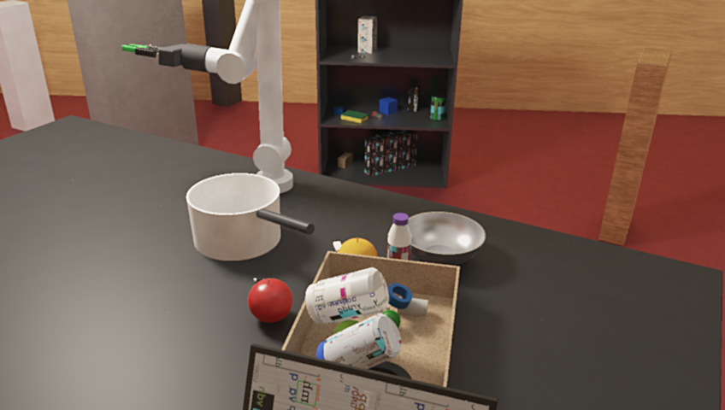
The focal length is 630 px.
What is the depth value of the spot at pixel x=398, y=259?
A. 35 centimeters
B. 126 centimeters
C. 66 centimeters
D. 18 centimeters
B

What's the depth to the pot located at x=239, y=227?
A. 284 centimeters
B. 131 centimeters
B

depth from camera for the bowl located at x=445, y=237
A. 409 centimeters
B. 202 centimeters
C. 142 centimeters
D. 287 centimeters
C

Check if the jar located at x=363, y=343 is closer to camera than the spot at pixel x=281, y=223.
A. No
B. Yes
B

Check whether the distance from the camera to the spot at pixel x=207, y=68 is below 400 centimeters.
A. No
B. Yes
B

Let me know the depth of the spot at pixel x=222, y=159.
A. 672 centimeters
B. 182 centimeters
C. 350 centimeters
B

Between the spot at pixel x=272, y=241 and the spot at pixel x=442, y=315, which is nearer the lens?
A. the spot at pixel x=272, y=241
B. the spot at pixel x=442, y=315
B

